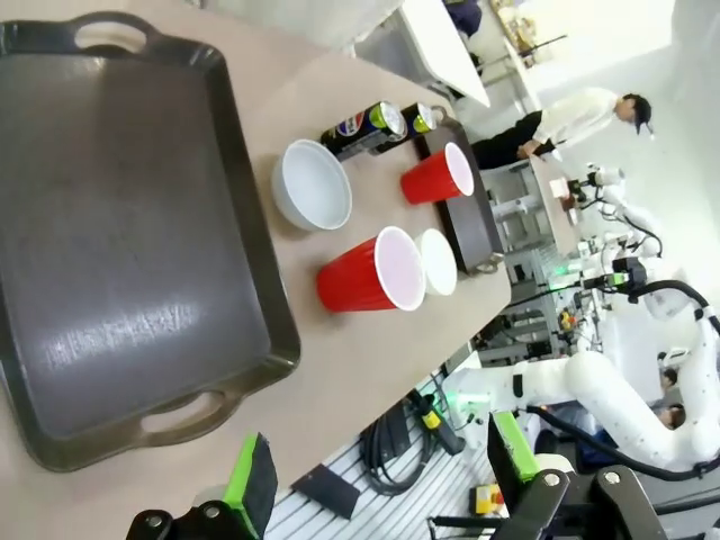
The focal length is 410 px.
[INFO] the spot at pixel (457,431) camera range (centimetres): 94.9
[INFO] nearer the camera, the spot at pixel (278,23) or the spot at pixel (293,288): spot at pixel (293,288)
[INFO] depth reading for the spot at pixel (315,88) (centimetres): 59.8
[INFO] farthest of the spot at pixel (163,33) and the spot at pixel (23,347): spot at pixel (163,33)
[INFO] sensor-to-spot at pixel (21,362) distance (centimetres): 22.6
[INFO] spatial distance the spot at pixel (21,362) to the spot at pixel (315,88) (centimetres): 55.2
